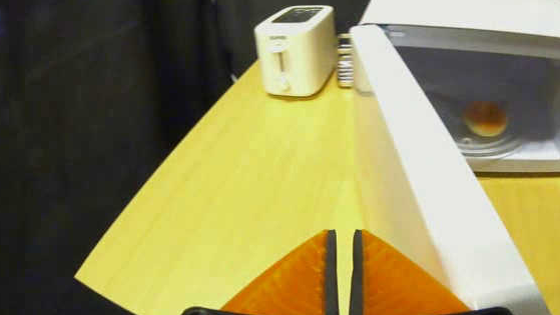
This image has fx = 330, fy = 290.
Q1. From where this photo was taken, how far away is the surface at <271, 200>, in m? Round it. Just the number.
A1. 0.46

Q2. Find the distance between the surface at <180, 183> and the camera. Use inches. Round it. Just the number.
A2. 20

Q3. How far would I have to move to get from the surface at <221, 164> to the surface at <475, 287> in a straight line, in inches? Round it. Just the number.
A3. 18

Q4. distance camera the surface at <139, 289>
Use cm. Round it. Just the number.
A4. 35

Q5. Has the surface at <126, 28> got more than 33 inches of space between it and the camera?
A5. no

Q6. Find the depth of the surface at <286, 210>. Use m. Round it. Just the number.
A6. 0.44

